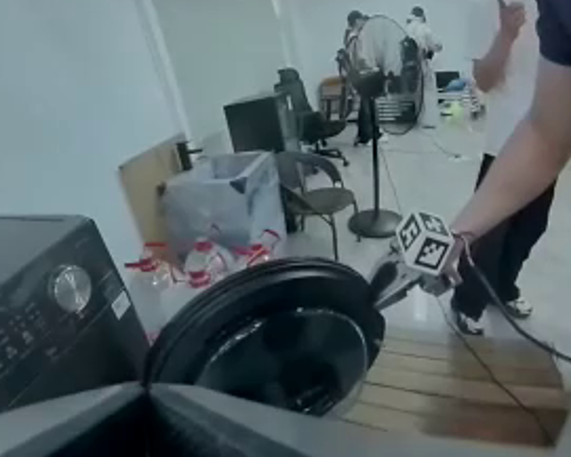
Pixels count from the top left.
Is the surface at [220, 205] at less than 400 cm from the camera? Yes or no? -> Yes.
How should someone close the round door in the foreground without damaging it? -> Push it gently by its rim
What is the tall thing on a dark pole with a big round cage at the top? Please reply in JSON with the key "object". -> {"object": "standing fan"}
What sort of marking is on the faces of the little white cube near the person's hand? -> Black-and-white square marker patterns
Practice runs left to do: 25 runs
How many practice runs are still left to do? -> 25 runs
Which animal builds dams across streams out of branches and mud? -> The beaver
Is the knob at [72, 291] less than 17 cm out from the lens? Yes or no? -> No.
